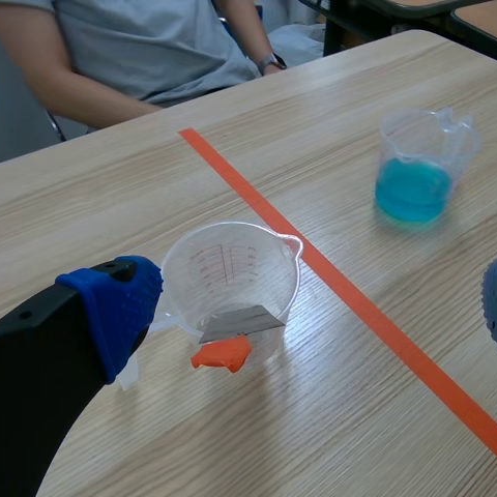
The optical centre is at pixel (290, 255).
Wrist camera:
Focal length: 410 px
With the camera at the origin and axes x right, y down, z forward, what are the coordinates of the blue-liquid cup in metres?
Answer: [0.149, -0.117, 0.436]
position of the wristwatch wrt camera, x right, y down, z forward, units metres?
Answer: [-0.042, -0.462, 0.949]
